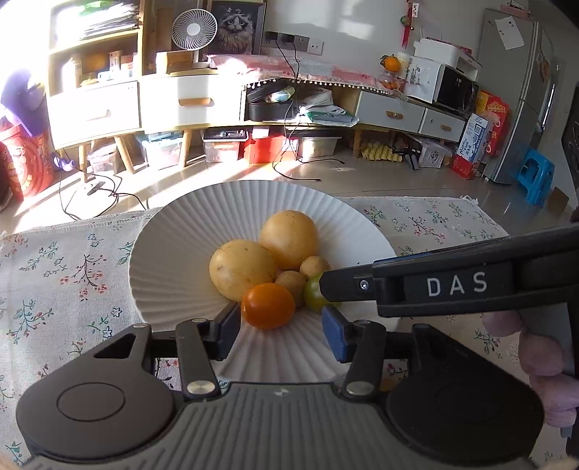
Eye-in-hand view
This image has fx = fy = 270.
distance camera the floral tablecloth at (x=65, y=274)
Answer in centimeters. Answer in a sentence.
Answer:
From the lens, the floral tablecloth at (x=65, y=274) is about 19 cm away.
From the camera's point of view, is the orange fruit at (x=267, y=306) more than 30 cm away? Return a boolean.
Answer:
False
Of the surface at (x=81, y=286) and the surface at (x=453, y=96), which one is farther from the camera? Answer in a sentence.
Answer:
Of the surface at (x=453, y=96) and the surface at (x=81, y=286), the more distant from the viewpoint is the surface at (x=453, y=96).
